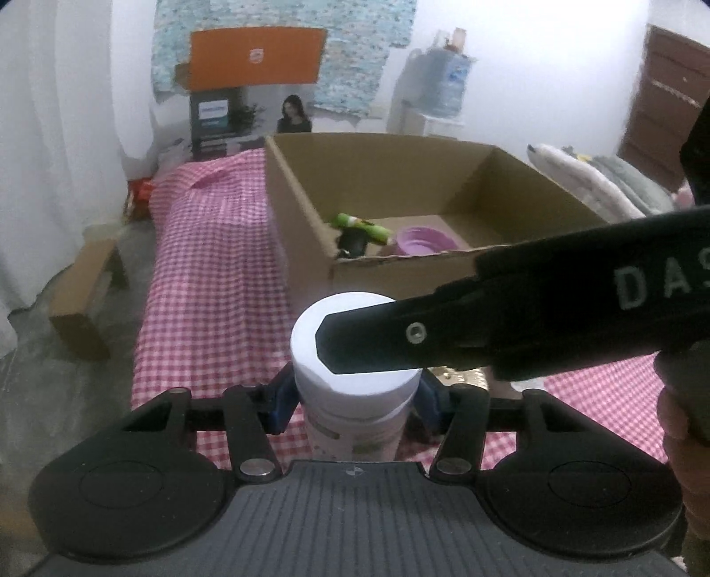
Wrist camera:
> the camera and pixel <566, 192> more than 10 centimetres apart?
yes
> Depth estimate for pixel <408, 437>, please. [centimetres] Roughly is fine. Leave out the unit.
20
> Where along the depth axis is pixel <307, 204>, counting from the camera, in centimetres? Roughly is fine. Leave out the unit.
19
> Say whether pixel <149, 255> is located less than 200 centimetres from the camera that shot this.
yes
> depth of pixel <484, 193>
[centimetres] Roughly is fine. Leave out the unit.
43
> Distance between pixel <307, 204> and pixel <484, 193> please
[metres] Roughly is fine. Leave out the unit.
0.33
